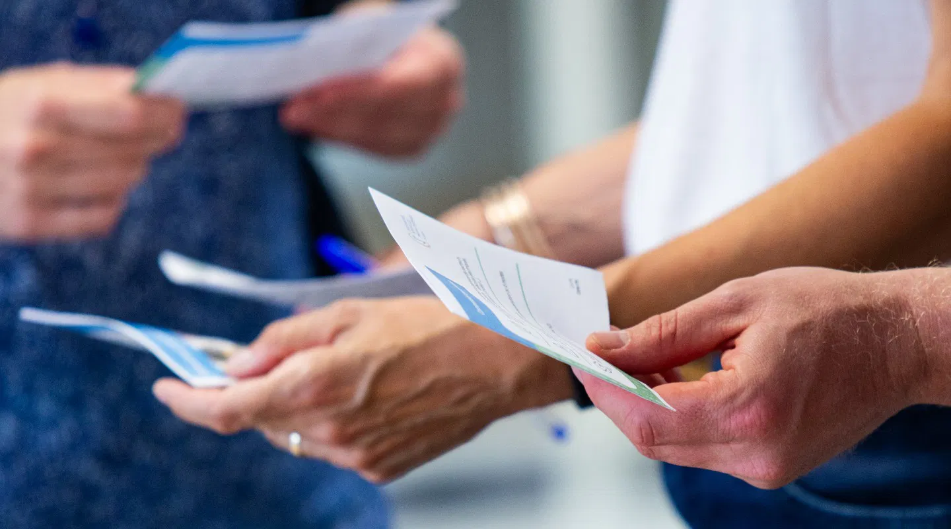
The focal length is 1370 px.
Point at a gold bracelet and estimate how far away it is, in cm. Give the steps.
Pixel: (514, 220)
Edge pixels: (491, 188), (548, 258)
Apparent size = √((548 − 491)² + (258 − 188)²) = 90 px
Physical size ≈ 4.9 cm
Depth = focal length × physical size / apparent size = 1370 × 4.9 / 90 = 74.6 cm
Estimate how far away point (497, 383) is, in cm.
58.8
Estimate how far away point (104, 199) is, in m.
0.720
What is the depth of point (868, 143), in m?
0.556
